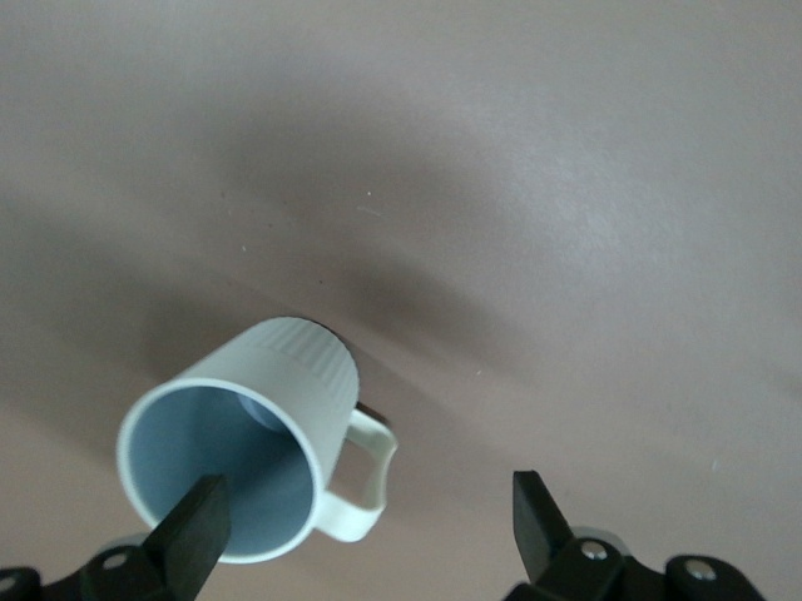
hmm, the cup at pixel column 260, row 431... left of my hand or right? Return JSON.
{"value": "left"}
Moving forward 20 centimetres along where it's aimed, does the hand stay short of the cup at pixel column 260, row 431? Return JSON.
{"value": false}
